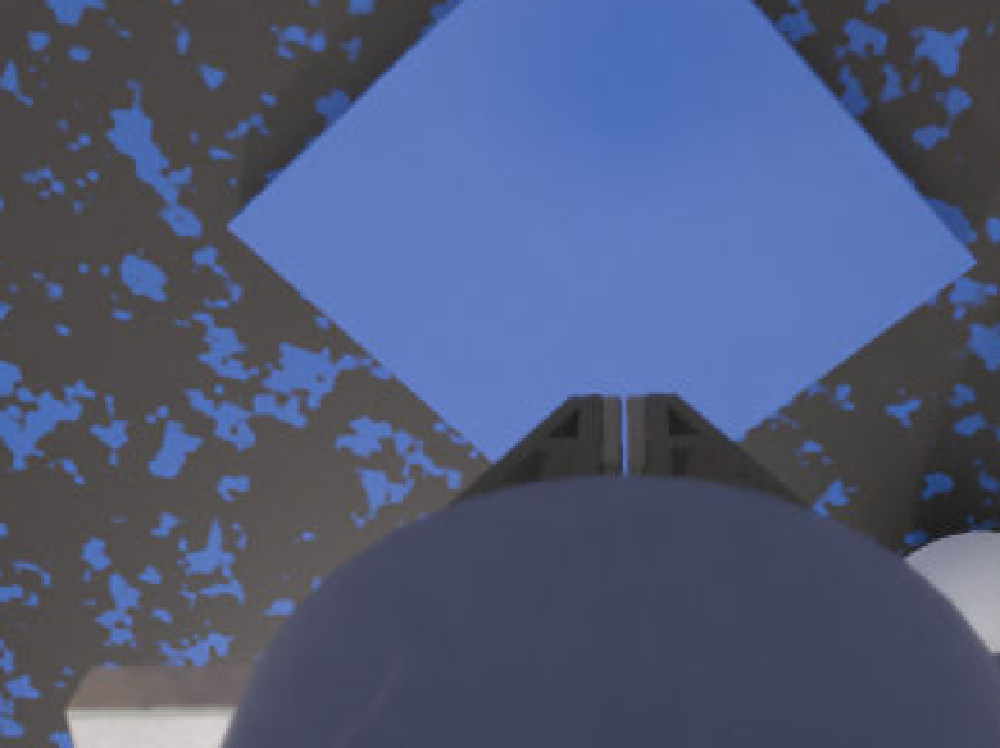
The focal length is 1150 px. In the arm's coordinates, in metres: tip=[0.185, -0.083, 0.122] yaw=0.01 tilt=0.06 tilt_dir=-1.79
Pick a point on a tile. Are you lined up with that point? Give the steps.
Tile: at (603, 190)
Spot straight below the gripper: (627, 257)
Gap right in the image ≈ -0.004 m
Gap up in the image ≈ 0.012 m
Image right, in the arm's axes = (cos(yaw), sin(yaw)) = (cos(0.01), sin(0.01)) = (1.000, 0.010)
Image up, in the arm's axes = (-sin(yaw), cos(yaw)) = (-0.010, 1.000)
Move = gap right × image right + gap up × image up = -0.004 × (1.000, 0.010) + 0.012 × (-0.010, 1.000) = (-0.004, 0.012) m
New position = tip + move = (0.185, -0.083) + (-0.004, 0.012) = (0.181, -0.071) m
Length of the move = √((-0.004)² + 0.012²) = 0.013 m
Lined up (within 0.02 m)? 0.013 < 0.02, so yes
